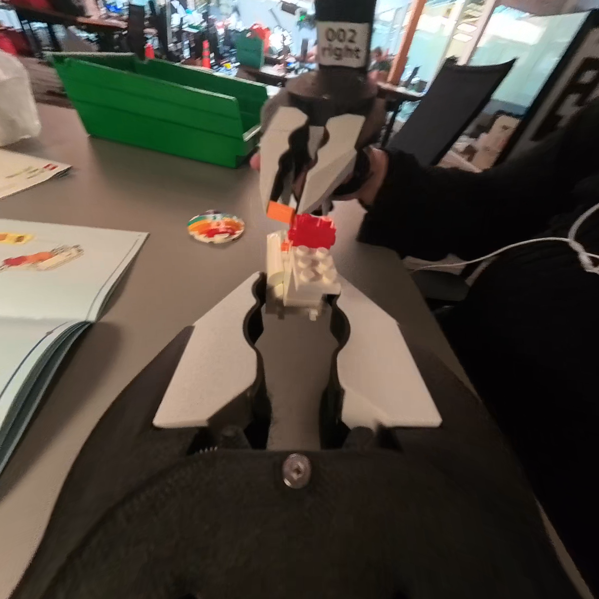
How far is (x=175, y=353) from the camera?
8.2 centimetres

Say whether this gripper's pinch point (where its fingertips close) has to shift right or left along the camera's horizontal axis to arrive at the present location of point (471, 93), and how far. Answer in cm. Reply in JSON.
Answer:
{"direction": "right", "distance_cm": 46.0}

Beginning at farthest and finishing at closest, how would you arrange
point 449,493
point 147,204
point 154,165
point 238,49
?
point 238,49, point 154,165, point 147,204, point 449,493

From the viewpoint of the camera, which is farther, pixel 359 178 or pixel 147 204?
pixel 147 204

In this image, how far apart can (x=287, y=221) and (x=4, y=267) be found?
9.54 inches

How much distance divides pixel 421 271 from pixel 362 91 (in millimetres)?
409

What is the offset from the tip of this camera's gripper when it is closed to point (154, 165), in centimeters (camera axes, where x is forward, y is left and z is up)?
(24.7, 23.1, 19.7)

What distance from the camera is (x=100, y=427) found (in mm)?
61

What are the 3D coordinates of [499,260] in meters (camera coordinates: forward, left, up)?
(0.278, -0.220, 0.043)

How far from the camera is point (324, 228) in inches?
3.93

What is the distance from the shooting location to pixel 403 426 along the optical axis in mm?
62

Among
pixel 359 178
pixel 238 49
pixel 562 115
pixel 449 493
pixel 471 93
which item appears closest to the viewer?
pixel 449 493

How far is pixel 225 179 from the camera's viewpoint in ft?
1.353

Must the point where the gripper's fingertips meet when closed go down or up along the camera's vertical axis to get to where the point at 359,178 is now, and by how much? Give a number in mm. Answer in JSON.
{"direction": "up", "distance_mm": 117}

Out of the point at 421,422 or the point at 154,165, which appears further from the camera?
the point at 154,165

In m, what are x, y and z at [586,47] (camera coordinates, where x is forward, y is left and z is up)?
(0.517, -0.589, 0.519)

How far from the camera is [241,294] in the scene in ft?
0.365

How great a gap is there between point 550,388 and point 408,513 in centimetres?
22.2

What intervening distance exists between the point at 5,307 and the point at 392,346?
26.4 centimetres

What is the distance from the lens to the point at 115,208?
0.300 metres

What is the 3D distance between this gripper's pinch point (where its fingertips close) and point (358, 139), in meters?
0.103

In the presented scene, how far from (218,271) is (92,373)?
12.9cm

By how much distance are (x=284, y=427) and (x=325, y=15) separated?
29.0cm

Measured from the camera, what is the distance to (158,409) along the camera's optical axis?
6.5 centimetres

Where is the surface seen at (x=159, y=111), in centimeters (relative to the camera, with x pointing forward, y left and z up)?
(38.8, 21.5, 29.0)

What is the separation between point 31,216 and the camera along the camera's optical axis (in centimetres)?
26.4
